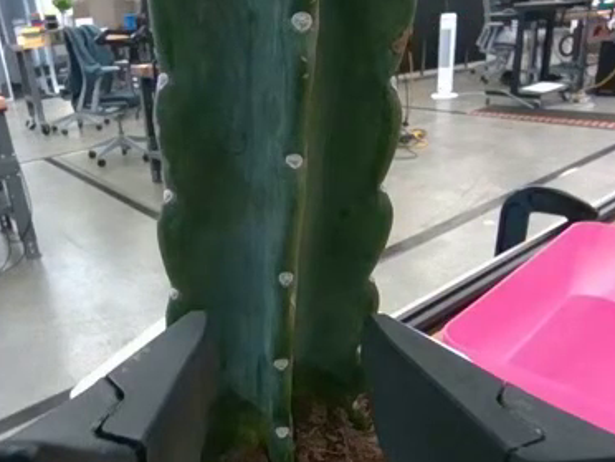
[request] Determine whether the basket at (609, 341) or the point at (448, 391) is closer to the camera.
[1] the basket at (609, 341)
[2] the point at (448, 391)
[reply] [2] the point at (448, 391)
